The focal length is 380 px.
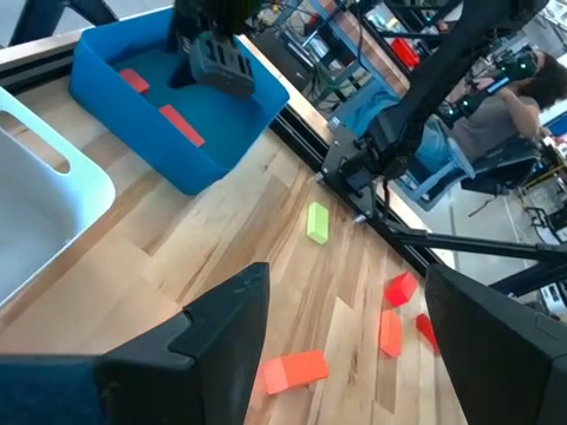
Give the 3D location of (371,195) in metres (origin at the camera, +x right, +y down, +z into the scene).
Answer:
(0.160, -0.031, 0.683)

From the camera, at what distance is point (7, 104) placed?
277 mm

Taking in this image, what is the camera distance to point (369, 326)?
532mm

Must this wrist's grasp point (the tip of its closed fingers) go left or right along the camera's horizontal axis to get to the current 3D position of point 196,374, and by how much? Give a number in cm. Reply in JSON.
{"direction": "left", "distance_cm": 3.4}

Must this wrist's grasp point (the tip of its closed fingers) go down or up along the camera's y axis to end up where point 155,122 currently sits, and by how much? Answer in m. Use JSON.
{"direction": "up", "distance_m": 0.108}

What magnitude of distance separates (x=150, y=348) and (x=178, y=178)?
1.239 ft

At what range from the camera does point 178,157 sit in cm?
40.5

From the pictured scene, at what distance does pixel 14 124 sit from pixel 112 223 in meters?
0.115

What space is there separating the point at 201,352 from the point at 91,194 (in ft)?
0.874

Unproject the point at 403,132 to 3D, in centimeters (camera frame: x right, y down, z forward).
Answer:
(18.9, -12.6, 58.8)

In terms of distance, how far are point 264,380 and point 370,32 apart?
59.71 inches

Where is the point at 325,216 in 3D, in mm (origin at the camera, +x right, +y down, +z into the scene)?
(65, 6, 586)

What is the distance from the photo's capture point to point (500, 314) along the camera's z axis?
2.75 inches

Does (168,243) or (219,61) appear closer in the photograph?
(219,61)

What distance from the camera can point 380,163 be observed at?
627 millimetres

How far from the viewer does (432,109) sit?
0.560 m

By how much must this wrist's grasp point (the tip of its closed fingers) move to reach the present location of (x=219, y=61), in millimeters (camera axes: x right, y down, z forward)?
(-77, -154, 240)

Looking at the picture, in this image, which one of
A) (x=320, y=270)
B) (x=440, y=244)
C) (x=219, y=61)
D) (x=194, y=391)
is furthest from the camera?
(x=440, y=244)

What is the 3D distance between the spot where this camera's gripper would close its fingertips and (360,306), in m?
0.461

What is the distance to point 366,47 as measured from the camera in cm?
154.5

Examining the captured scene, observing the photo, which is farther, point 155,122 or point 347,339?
point 347,339

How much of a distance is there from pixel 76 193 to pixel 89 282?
0.075 m

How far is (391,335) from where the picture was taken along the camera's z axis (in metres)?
0.535

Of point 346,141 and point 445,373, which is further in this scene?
point 346,141

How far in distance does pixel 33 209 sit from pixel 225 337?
12.42 inches

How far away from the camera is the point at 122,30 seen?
42.7 centimetres

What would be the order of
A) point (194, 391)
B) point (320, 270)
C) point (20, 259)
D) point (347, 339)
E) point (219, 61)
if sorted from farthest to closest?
point (320, 270)
point (347, 339)
point (219, 61)
point (20, 259)
point (194, 391)
